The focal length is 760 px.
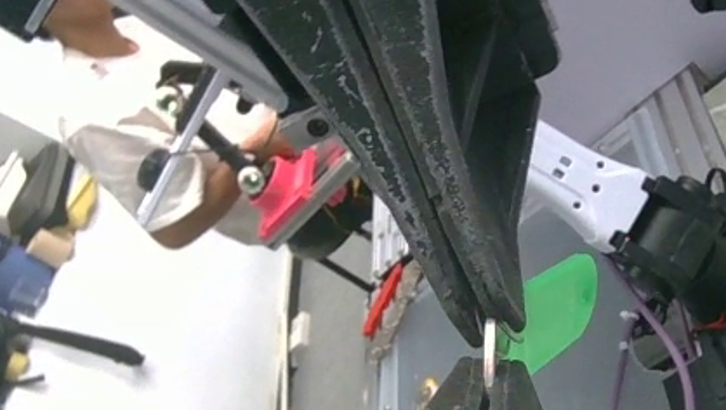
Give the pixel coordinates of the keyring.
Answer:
[492, 334]

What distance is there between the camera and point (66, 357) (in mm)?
2675

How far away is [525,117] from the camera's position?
0.18 metres

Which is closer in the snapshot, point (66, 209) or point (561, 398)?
point (561, 398)

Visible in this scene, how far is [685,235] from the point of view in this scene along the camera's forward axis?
521 millimetres

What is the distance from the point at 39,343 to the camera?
2659 millimetres

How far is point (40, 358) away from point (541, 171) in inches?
95.77

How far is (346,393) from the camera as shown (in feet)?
8.72

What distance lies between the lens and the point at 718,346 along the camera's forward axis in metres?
0.58

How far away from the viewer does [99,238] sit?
3.07 m

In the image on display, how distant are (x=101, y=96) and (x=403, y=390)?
909 mm

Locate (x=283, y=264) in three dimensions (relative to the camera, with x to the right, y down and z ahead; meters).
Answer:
(-0.336, 0.274, 3.526)

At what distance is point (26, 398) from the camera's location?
2.52m

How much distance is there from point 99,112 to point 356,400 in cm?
140.1

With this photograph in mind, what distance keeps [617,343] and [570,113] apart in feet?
0.97

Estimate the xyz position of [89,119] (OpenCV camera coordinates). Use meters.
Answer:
(-0.489, -0.153, 1.540)

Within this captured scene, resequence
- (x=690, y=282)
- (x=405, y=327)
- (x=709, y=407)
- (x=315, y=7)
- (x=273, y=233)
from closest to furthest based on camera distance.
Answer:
1. (x=315, y=7)
2. (x=690, y=282)
3. (x=709, y=407)
4. (x=405, y=327)
5. (x=273, y=233)

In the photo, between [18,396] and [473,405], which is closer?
[473,405]
